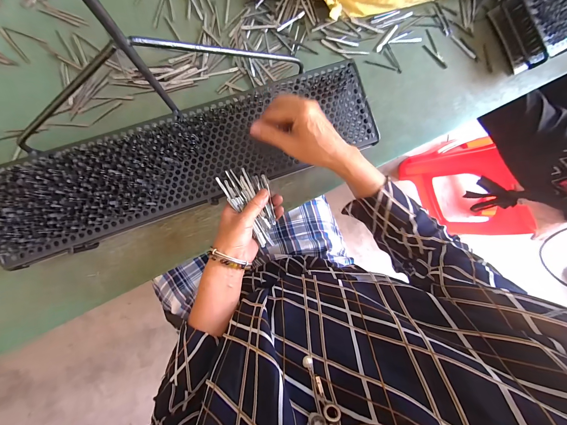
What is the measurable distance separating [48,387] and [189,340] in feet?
4.091

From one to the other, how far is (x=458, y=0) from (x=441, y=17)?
0.060m

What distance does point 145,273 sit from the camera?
433 mm

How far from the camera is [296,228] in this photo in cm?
52.1

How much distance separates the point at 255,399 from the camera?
0.698 feet

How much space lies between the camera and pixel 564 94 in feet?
2.136

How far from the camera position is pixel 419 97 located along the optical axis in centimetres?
50.6

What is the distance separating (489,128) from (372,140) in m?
0.568

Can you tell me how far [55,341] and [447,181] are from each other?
1.890 meters

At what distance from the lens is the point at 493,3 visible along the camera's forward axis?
0.519m

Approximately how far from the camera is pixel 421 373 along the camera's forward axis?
196 millimetres

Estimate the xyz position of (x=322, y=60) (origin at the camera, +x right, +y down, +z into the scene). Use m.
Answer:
(0.075, -0.297, 0.466)

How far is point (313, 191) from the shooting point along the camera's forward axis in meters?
0.461

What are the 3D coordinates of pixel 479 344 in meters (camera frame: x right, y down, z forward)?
(0.167, 0.112, 0.203)

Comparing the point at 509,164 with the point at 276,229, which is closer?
the point at 276,229

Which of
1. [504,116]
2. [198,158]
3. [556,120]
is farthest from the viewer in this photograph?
[504,116]

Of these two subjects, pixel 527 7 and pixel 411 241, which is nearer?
pixel 411 241

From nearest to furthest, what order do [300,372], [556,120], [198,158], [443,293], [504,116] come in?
[300,372] → [443,293] → [198,158] → [556,120] → [504,116]

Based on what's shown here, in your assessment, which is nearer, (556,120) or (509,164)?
(556,120)

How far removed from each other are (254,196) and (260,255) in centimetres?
19.1

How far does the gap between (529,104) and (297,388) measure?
0.868 meters

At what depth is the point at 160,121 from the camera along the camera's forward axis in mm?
363

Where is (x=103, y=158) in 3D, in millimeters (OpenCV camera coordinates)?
(-262, -79, 346)
